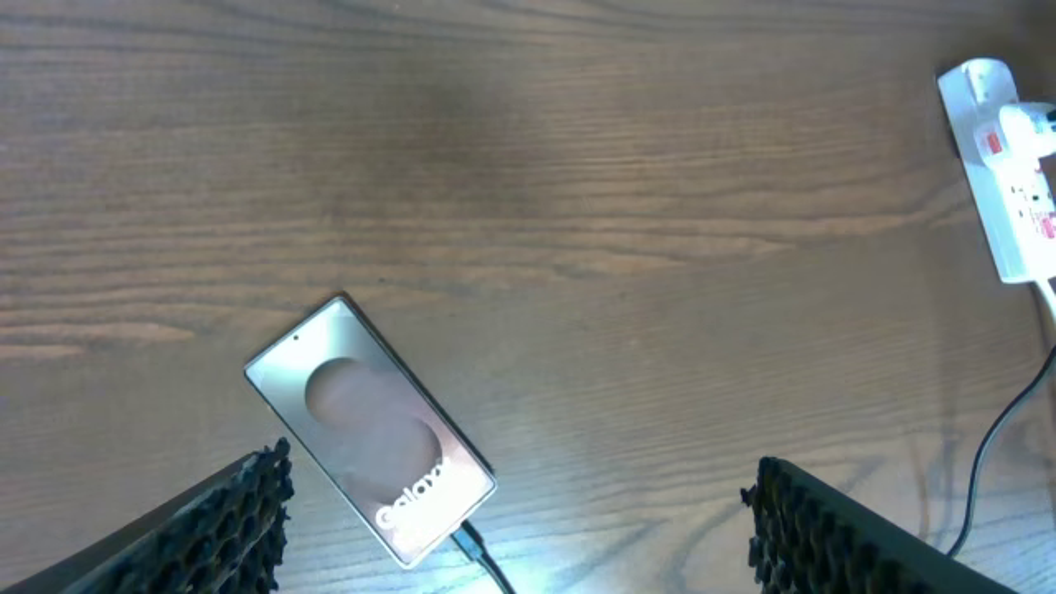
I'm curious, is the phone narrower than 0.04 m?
No.
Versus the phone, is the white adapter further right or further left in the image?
Right.
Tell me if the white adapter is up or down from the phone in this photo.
Up.
